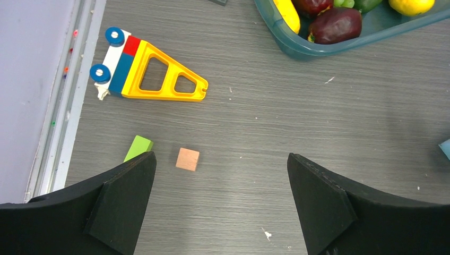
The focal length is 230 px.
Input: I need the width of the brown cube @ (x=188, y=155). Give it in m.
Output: 0.030 m.
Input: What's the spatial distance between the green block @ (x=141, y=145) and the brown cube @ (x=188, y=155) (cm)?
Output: 7.3 cm.
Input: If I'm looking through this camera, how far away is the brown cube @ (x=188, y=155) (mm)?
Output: 346 mm.
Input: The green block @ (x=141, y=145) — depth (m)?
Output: 0.348 m.
